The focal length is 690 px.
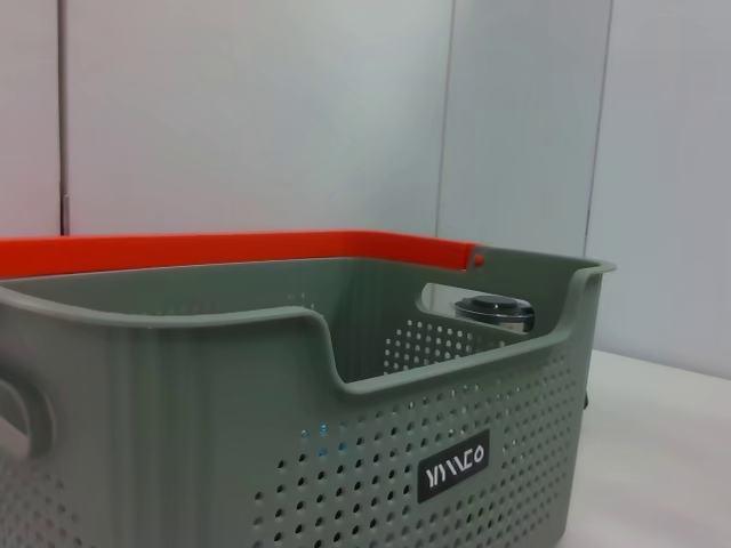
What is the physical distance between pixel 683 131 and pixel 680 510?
0.572 metres

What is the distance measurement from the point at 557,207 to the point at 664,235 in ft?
0.493

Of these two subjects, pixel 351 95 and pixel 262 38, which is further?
pixel 351 95

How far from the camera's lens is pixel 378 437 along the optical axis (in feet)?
1.026

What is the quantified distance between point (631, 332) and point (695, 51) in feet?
1.276

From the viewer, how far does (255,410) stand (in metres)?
0.261

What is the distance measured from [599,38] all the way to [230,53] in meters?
0.630

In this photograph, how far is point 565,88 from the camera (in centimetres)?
93.0

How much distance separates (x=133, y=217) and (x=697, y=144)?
0.750 metres

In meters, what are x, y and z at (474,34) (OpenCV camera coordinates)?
(0.127, -0.268, 0.768)

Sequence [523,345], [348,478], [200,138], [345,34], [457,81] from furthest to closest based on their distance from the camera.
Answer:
[457,81]
[345,34]
[200,138]
[523,345]
[348,478]

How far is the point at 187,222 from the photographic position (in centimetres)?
54.1

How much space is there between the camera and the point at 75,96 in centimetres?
46.8

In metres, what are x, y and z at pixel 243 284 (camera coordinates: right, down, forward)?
(-0.090, 0.005, 0.546)

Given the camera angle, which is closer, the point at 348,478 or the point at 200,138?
the point at 348,478

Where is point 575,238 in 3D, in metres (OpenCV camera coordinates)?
(0.314, -0.060, 1.015)

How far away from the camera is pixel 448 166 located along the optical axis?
30.33 inches

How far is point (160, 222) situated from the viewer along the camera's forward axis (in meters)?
0.524

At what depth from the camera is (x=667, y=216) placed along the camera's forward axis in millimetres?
960

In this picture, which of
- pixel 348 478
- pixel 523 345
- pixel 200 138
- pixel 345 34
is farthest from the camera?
pixel 345 34

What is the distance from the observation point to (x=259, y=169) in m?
0.583

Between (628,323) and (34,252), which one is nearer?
(34,252)

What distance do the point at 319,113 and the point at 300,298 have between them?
0.169 m
